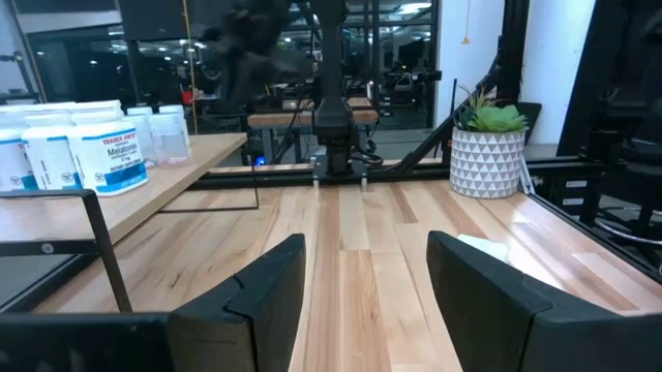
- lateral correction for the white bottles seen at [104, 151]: left
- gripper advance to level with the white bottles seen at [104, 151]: 18.9 centimeters
